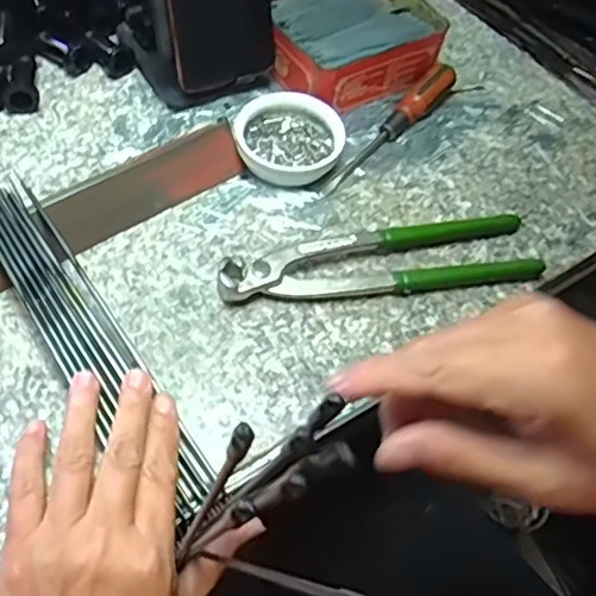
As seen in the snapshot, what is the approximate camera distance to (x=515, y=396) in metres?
0.24

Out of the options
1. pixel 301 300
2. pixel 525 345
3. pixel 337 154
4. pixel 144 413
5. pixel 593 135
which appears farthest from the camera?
pixel 593 135

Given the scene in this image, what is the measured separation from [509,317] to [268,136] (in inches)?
10.33

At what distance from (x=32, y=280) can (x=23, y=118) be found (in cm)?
15.9

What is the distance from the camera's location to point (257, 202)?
1.474 feet

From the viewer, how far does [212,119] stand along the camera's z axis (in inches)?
19.08

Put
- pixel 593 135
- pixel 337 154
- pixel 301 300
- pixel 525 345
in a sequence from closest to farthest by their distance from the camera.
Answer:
pixel 525 345, pixel 301 300, pixel 337 154, pixel 593 135

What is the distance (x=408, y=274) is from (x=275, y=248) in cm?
8.3

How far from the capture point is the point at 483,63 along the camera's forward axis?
1.845 ft

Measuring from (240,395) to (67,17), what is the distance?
0.33 metres

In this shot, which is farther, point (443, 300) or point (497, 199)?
point (497, 199)

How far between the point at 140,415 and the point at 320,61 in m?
0.29

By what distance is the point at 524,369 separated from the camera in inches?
9.51

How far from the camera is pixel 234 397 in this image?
0.38m

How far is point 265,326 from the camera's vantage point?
40.1cm

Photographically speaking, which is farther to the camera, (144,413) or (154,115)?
(154,115)

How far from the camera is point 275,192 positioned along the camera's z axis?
454 millimetres

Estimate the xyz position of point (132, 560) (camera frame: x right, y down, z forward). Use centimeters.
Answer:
(-6.9, 10.7, 29.2)

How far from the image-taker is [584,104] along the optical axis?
1.820ft

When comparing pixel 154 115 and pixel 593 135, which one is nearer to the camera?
pixel 154 115

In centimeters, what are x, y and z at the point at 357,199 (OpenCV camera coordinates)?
(4.0, -6.8, 46.4)

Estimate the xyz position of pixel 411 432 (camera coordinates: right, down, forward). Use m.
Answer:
(0.041, 0.048, 0.267)

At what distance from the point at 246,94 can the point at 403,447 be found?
32.5cm
